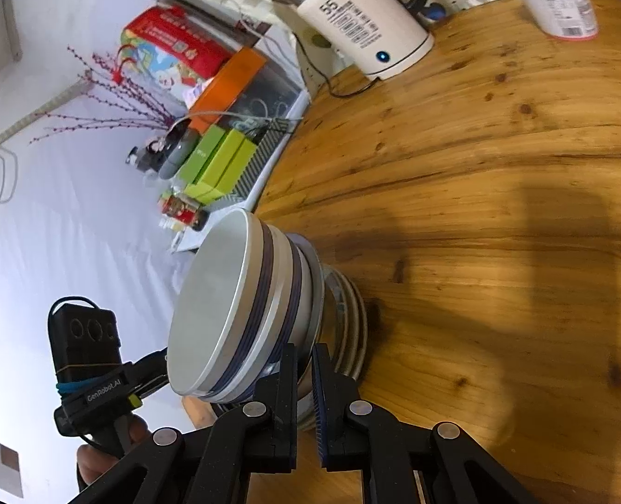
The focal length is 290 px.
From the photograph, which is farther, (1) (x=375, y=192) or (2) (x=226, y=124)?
(2) (x=226, y=124)

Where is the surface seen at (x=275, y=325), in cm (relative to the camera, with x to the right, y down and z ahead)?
(-1.5, 3.2, 12.2)

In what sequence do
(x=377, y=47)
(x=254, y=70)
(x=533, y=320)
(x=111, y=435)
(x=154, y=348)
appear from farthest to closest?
(x=154, y=348) → (x=254, y=70) → (x=377, y=47) → (x=111, y=435) → (x=533, y=320)

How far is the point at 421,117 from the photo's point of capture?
10.75 inches

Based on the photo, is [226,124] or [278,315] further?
[226,124]

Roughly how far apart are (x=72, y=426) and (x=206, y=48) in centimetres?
81.9

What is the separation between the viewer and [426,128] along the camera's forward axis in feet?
0.854

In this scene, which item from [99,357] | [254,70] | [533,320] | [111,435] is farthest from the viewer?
[254,70]

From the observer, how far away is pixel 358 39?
33.2 centimetres

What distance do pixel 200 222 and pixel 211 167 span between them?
266 mm

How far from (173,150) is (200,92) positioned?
0.172m

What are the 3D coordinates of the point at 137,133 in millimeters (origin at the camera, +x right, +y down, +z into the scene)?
(-744, -543, 1008)

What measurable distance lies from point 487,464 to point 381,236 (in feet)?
0.684

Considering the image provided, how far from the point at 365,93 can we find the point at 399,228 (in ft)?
0.982

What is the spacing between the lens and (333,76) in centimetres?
59.6

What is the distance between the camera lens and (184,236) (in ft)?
3.395

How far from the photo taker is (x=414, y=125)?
0.277 metres

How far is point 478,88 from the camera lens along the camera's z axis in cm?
22.2

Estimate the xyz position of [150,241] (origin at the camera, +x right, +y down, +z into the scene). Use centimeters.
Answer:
(-69.1, -6.0, 109.8)

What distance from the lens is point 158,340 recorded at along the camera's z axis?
3.634 feet

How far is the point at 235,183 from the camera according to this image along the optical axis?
2.047 ft

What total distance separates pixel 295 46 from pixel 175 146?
1.185 ft

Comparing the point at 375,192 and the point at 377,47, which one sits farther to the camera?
the point at 377,47
